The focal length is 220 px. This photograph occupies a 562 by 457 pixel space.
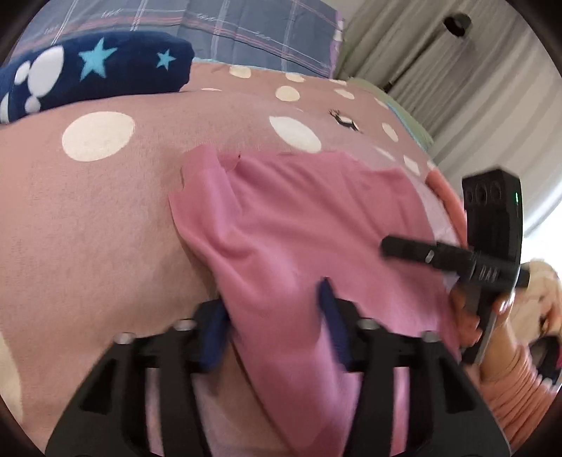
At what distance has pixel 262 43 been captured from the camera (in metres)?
0.61

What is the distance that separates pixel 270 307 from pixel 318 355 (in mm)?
33

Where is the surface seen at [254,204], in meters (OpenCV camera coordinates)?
(-0.015, -0.016, 0.138)

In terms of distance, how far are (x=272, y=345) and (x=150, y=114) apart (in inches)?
8.18

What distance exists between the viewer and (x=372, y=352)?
6.1cm

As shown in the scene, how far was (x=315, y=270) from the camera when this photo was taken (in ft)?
0.41

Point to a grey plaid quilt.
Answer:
[246, 31]

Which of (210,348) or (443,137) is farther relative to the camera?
(443,137)

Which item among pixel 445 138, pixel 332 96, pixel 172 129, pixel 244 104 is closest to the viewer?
pixel 172 129

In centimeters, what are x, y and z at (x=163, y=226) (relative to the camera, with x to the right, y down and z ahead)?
(-6.4, -0.1, 10.9)

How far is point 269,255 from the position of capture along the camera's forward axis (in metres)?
0.12

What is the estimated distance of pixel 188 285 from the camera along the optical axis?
0.10m

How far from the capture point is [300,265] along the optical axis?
12.3 centimetres

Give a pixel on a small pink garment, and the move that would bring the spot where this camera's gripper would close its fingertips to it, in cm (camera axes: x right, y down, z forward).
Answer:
(298, 238), offset (1.3, -2.9, 0.3)

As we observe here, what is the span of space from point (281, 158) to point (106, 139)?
5.71 inches

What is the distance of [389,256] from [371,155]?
18.3 cm

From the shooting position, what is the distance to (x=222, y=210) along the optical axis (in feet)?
0.40

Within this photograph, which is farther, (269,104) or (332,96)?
(332,96)

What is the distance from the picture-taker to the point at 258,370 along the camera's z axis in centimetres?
8.6

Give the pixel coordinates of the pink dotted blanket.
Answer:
[88, 218]
